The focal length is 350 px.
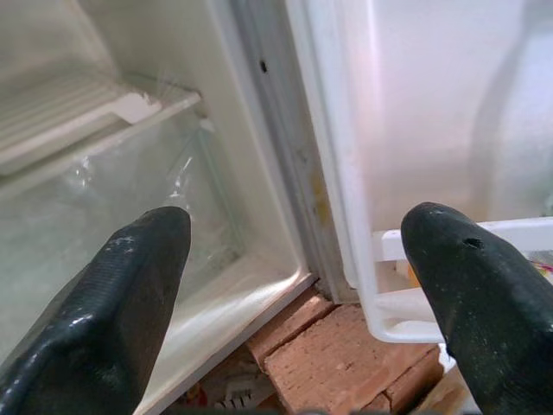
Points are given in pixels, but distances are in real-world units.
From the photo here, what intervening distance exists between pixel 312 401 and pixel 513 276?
1.170 feet

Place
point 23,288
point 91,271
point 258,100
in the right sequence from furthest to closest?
point 23,288 → point 258,100 → point 91,271

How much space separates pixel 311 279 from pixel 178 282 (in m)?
0.34

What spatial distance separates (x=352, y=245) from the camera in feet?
0.72

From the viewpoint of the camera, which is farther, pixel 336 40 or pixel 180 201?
pixel 180 201

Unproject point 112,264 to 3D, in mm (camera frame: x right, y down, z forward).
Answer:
(-31, 11, 65)

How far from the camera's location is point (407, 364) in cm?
40.0

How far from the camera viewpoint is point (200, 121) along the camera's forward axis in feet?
1.17

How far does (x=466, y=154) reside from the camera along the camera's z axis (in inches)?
10.51

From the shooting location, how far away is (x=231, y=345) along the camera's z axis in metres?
0.39

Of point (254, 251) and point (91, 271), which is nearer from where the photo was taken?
point (91, 271)

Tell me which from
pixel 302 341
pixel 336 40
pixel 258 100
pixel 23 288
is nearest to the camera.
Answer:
pixel 336 40

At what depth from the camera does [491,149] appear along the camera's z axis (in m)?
0.26

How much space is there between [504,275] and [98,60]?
1.861ft

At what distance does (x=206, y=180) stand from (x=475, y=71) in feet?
0.95

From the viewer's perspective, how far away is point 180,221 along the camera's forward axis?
0.09 meters

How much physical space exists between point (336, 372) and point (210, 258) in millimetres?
206

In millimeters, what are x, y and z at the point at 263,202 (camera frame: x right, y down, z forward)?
(-16, -4, 354)

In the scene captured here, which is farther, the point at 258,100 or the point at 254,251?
the point at 254,251

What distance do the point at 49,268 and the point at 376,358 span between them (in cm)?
34.9

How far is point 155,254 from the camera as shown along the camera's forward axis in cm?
7.3

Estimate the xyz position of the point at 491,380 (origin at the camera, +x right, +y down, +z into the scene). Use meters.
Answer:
(0.041, 0.033, 0.067)

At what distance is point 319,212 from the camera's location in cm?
34.8
